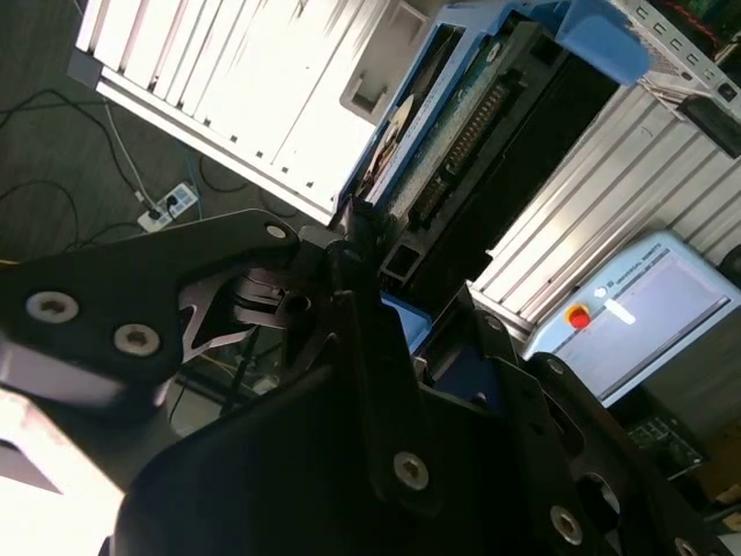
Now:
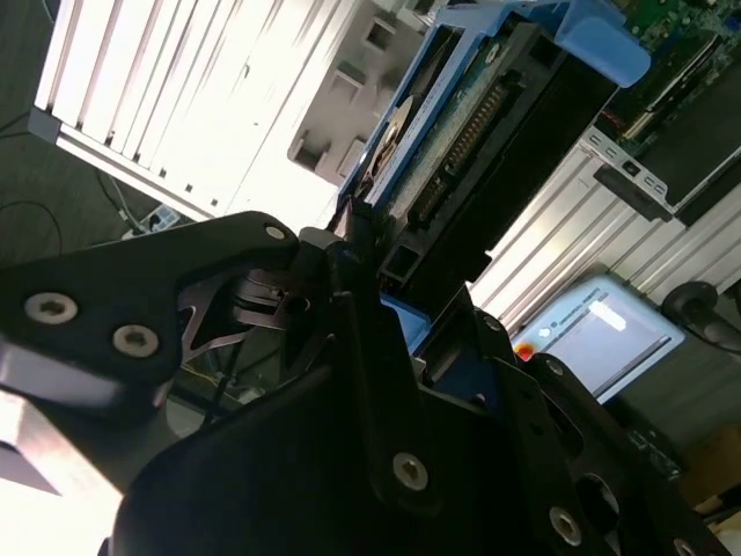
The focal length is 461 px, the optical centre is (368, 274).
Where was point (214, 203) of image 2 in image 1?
[259, 154]
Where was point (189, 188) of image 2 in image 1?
[233, 138]
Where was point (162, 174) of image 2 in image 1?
[206, 123]
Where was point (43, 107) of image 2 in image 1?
[84, 48]
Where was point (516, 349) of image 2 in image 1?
[568, 314]
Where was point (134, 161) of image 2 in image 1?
[178, 108]
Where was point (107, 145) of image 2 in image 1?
[150, 91]
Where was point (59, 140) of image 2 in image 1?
[100, 85]
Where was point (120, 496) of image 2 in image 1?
on the gripper
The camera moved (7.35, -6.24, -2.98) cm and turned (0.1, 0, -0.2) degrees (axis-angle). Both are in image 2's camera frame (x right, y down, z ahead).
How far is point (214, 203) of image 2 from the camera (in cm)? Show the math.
Same point in image 1: (259, 154)
Lens distortion: small
Without the rotation = (259, 154) rotated by (-0.1, 0, 0.2) degrees = (259, 154)
Disparity in y = 154 − 203 = -49 px
Pixels from centre = 154 − 274 = -120 px
Depth = (focal length × move down − pixels from centre × move ahead) ÷ disparity = (461 × (-6.24) − (-120) × (-2.98)) ÷ (-49) = (-2876.64 − 357.6) ÷ (-49) = -3234.24 ÷ (-49) = 66.0 cm
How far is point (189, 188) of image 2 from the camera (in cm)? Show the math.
Same point in image 1: (233, 138)
Lens distortion: small
Without the rotation = (233, 138) rotated by (-0.1, 0, 0.2) degrees = (234, 138)
Disparity in y = 138 − 188 = -50 px
Pixels from centre = 138 − 274 = -136 px
Depth = (focal length × move down − pixels from centre × move ahead) ÷ disparity = (461 × (-6.24) − (-136) × (-2.98)) ÷ (-50) = (-2876.64 − 405.28) ÷ (-50) = -3281.92 ÷ (-50) = 65.6 cm
